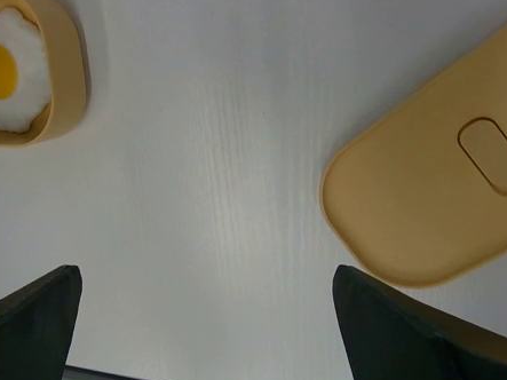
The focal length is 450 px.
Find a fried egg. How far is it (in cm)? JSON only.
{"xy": [8, 89], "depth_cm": 32.9}
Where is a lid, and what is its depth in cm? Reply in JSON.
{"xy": [459, 177], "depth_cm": 24.6}
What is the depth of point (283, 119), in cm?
27.6
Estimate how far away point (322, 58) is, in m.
0.26
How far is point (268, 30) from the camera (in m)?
0.26
